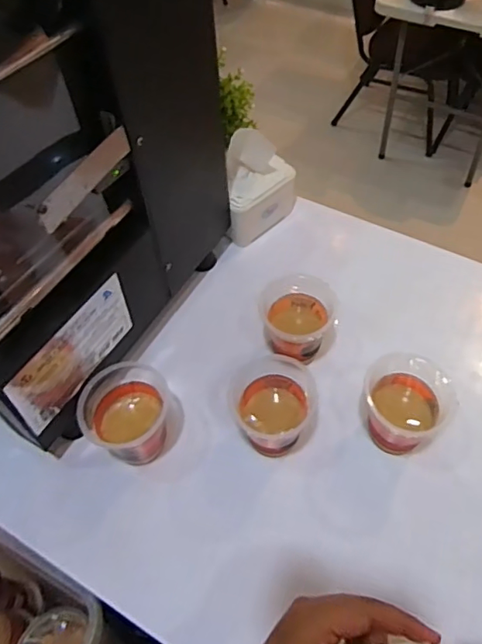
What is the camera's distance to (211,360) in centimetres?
70.2

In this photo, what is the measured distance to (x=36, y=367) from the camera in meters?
0.514

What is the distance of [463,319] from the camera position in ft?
2.300

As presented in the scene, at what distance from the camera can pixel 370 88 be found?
2.343 metres

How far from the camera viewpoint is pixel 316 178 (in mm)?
2034

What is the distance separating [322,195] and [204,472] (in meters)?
1.544

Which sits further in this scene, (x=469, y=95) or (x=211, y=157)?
(x=469, y=95)

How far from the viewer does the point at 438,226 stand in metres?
1.947

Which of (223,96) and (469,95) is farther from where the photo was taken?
(469,95)

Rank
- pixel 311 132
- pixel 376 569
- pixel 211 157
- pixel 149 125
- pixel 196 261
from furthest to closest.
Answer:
pixel 311 132, pixel 196 261, pixel 211 157, pixel 376 569, pixel 149 125

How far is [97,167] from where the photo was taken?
450 millimetres

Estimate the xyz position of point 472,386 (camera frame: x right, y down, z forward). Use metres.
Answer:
(0.285, 0.077, 0.642)

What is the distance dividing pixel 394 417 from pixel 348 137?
194.6 cm

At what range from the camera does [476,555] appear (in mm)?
562

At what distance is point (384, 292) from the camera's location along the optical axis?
72.6cm

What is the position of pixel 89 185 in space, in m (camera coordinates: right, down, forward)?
(-0.131, -0.120, 0.448)

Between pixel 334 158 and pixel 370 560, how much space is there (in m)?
1.849

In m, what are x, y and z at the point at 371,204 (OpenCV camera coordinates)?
(0.520, -0.471, 1.991)

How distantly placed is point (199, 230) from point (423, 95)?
67.74 inches

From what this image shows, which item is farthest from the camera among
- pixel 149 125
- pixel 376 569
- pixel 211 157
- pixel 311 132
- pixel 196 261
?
pixel 311 132

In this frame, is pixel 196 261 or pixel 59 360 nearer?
pixel 59 360

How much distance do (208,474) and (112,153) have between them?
371mm

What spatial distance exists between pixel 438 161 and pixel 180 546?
204.0 centimetres
